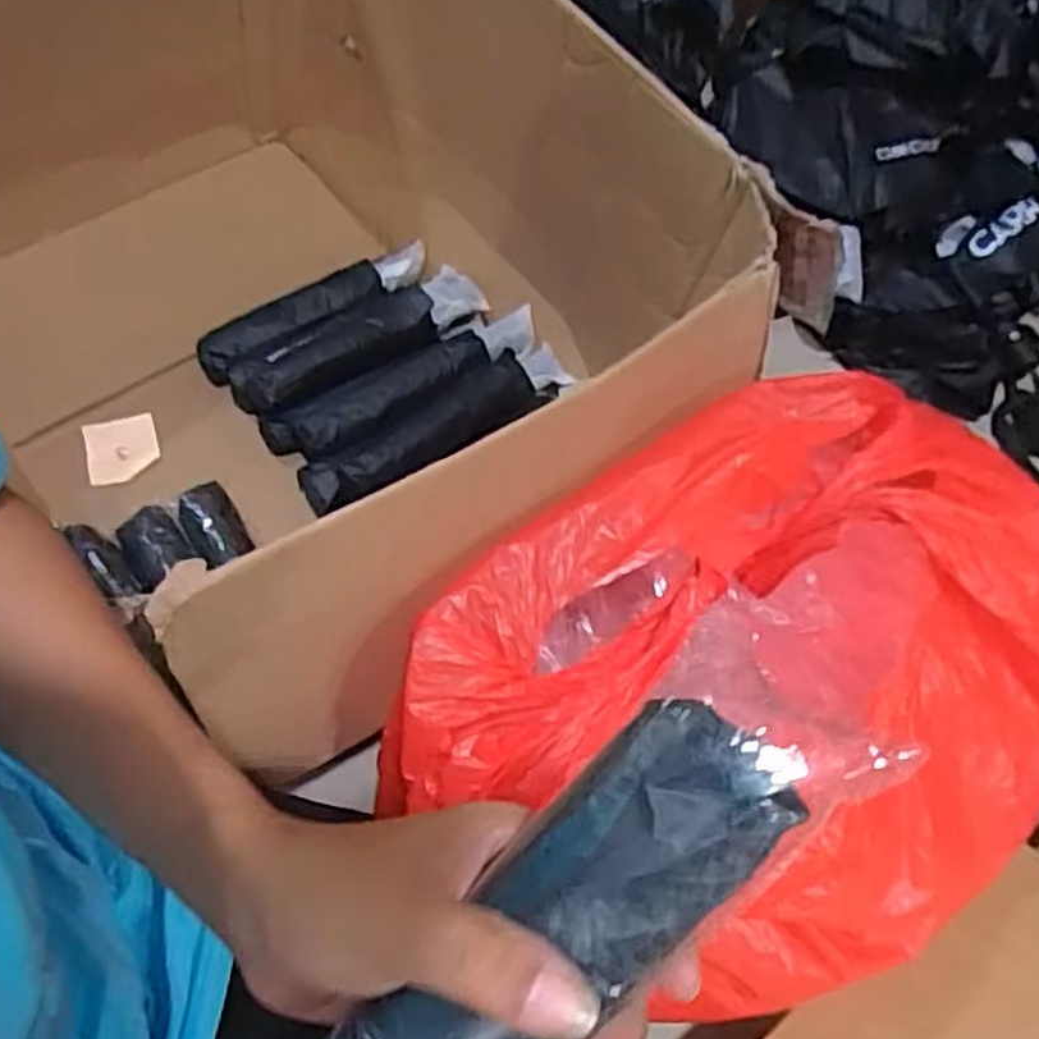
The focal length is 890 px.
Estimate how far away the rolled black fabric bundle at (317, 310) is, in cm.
100.8
